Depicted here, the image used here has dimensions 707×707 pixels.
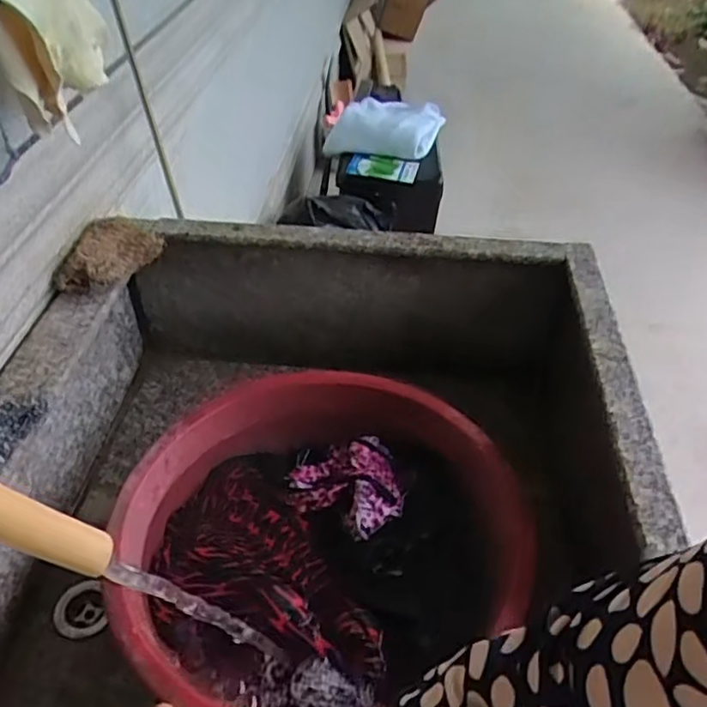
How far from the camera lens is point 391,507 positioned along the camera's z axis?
2.090 ft

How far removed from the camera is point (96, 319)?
65.9 cm

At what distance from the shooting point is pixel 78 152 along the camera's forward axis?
682mm

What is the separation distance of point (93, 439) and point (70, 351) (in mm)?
183

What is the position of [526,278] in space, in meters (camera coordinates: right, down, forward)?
(0.212, -0.092, 0.795)

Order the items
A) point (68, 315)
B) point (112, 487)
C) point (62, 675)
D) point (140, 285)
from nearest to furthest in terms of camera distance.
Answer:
point (62, 675), point (68, 315), point (112, 487), point (140, 285)

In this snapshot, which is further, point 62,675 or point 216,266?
point 216,266

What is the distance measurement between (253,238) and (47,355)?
264 mm

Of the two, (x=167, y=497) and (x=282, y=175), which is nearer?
(x=167, y=497)

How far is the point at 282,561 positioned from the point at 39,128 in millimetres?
430

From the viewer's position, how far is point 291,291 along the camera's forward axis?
0.84m

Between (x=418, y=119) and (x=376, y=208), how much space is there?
0.34 meters

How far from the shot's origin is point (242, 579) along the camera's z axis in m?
0.58

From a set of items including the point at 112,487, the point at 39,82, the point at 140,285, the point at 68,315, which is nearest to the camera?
the point at 39,82

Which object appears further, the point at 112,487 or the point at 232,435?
the point at 112,487

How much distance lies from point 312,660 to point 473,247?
47.9 centimetres

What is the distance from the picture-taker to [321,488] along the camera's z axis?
0.64 meters

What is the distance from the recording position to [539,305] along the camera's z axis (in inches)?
33.25

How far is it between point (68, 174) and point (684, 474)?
145.8 centimetres

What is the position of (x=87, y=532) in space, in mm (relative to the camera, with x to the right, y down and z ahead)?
(-132, 89, 321)

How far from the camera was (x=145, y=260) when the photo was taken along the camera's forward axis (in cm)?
72.8

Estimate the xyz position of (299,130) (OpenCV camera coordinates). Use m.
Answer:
(-0.149, -0.621, 1.809)

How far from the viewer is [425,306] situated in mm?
854
